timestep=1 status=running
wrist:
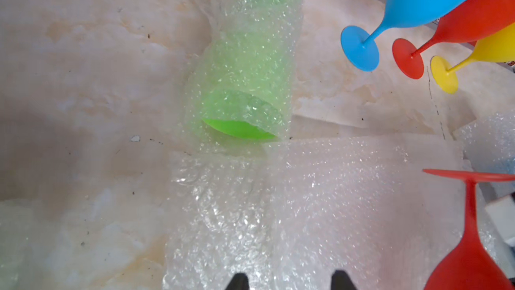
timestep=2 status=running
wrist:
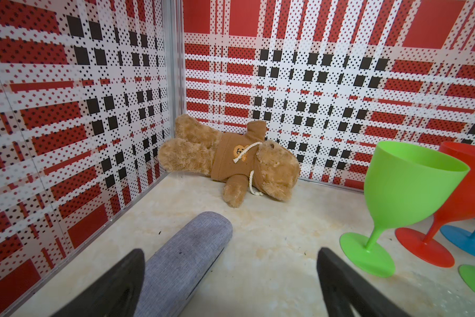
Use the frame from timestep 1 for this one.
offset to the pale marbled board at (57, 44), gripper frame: 20.0 cm to the left; 5.7 cm up; 17.1 cm forward
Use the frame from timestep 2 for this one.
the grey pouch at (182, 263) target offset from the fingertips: 5.6 cm to the left; 11.4 cm down; 7.3 cm forward
